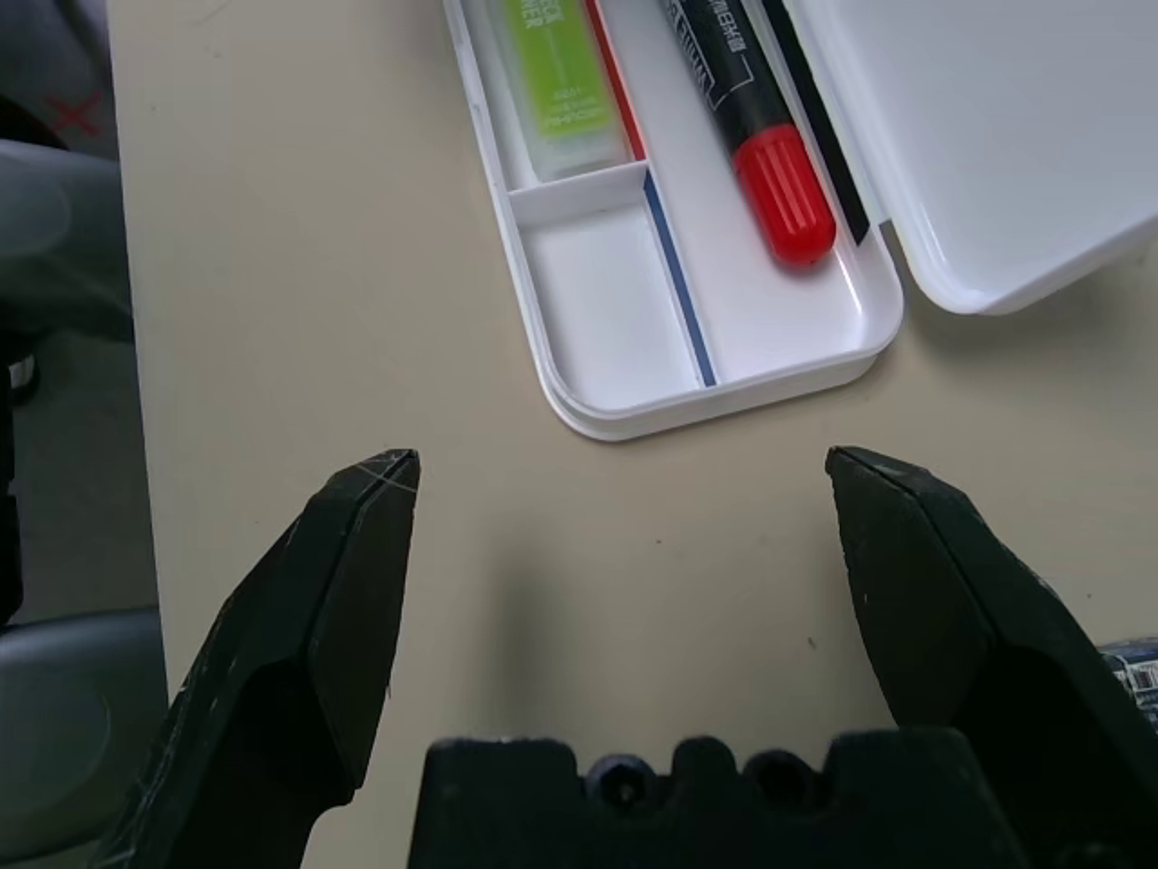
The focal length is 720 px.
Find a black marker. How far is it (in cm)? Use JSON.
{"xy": [782, 189], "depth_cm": 17.6}
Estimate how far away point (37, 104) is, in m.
1.046
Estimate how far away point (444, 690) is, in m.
0.160
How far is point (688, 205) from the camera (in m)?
0.185
